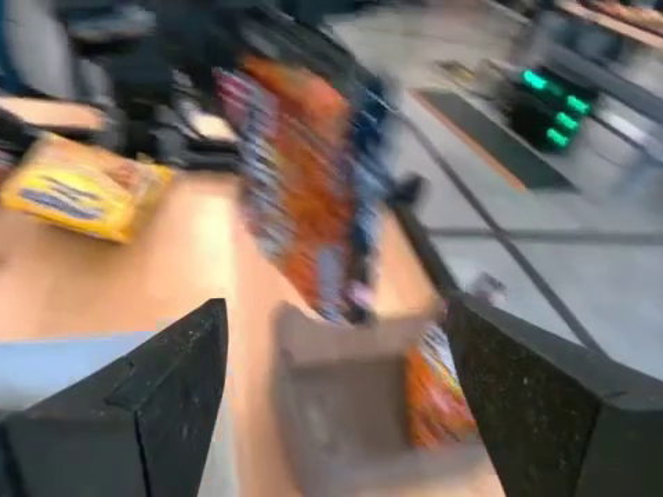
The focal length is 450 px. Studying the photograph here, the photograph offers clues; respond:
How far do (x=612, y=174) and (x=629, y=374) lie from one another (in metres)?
3.656

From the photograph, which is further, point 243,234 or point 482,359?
point 243,234

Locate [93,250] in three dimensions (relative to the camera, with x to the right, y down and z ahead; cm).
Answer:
(-26.4, 0.2, 47.1)

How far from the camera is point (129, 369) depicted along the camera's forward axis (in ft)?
0.222

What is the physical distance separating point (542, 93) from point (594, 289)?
1.751 meters

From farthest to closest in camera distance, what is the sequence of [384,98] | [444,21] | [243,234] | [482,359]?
[444,21] > [243,234] > [384,98] > [482,359]

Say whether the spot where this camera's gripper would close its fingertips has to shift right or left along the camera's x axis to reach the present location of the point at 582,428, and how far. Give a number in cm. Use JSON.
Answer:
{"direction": "right", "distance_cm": 3.5}

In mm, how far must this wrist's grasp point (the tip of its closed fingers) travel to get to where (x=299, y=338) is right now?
352

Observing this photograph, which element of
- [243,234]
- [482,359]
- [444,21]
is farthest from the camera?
[444,21]

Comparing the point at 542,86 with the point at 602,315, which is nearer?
the point at 602,315

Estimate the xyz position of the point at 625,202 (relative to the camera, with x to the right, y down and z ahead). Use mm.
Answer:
(1785, -283, 2913)

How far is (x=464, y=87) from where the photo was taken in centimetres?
390.1

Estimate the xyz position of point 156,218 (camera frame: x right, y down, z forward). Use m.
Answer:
(-0.217, -0.037, 0.536)

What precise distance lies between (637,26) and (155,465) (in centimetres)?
364.5

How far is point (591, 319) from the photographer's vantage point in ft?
6.437

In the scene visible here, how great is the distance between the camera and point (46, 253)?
452 millimetres

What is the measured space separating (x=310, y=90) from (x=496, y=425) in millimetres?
144

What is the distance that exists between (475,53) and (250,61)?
4813 mm

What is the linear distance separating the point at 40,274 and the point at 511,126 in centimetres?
357.0

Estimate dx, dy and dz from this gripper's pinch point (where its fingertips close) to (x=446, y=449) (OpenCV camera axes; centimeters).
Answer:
(8.2, 12.6, 21.9)

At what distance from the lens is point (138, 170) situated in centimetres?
49.2

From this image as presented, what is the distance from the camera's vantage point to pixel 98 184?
1.501ft

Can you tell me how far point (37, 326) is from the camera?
15.14 inches

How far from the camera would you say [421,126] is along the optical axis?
314.9 centimetres

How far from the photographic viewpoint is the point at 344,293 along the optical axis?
0.203 meters

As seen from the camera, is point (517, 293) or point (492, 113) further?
point (492, 113)

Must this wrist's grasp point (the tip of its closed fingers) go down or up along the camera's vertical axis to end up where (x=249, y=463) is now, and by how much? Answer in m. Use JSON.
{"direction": "down", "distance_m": 0.149}
